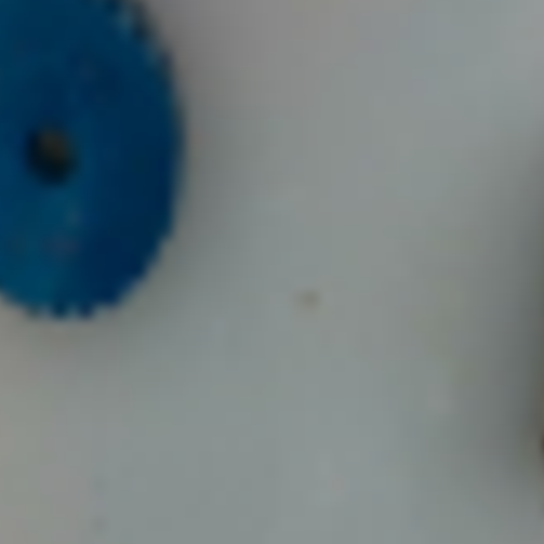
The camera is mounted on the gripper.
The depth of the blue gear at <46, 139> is 0.322 m.
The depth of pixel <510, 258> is 0.299 m.
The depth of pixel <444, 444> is 0.324 m.
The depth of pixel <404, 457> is 0.329 m.
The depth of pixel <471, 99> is 0.287 m.
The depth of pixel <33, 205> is 0.330 m.
